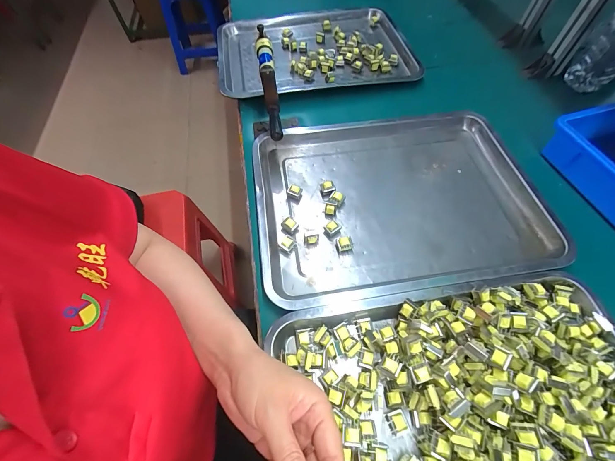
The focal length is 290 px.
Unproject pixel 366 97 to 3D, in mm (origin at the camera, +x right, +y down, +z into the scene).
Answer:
(111, -251, 545)

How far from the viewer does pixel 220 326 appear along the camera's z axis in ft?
0.919

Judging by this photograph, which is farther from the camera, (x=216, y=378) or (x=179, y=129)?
(x=179, y=129)

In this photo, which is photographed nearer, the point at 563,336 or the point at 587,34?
the point at 563,336

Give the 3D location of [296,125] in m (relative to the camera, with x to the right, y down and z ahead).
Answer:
(-0.018, -0.179, 0.493)

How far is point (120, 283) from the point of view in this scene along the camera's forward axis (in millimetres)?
224

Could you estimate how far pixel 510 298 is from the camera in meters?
0.324

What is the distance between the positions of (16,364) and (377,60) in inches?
25.86

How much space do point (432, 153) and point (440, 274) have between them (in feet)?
0.713

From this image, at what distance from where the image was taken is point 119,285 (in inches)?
8.72

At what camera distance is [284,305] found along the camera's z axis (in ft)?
1.096

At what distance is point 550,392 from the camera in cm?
26.4

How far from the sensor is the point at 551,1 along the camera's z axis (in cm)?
54.9

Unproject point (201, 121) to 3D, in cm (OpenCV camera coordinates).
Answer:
(-69.1, -71.1, 188.3)

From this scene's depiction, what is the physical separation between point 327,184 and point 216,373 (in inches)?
11.09

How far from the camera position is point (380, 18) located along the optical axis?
0.659 m

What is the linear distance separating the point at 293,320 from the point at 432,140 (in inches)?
14.54

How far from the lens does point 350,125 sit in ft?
1.563

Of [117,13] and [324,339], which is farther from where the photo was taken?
[117,13]

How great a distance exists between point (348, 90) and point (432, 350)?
0.453 m

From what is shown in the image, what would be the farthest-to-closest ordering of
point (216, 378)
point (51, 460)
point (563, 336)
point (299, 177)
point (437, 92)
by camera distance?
point (437, 92)
point (299, 177)
point (563, 336)
point (216, 378)
point (51, 460)

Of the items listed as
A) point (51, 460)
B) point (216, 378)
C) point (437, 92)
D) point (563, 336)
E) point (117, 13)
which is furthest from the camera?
point (117, 13)

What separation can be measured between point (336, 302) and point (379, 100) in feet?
1.358
